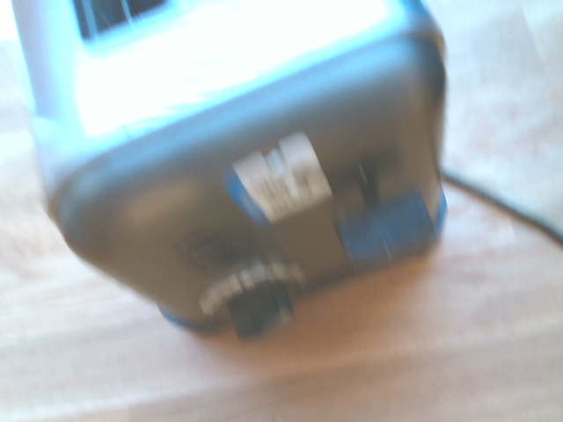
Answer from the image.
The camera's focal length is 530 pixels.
Which is the far one, point column 264, row 196 or point column 509, row 302?
=> point column 509, row 302
Estimate the real-world distance between point column 485, row 22 and point column 86, row 309. Round it. Spell it out.
=> thirty-three centimetres
Does the camera see point column 107, row 106 at a greater distance than point column 86, row 309? Return a boolean.
=> false
camera to point column 485, row 22 distance pls
Round it. Spell it out.
=> thirty-six centimetres
Length of the straight line joining point column 198, row 388 and point column 509, row 302? Round it. Spell it out.
=> nineteen centimetres
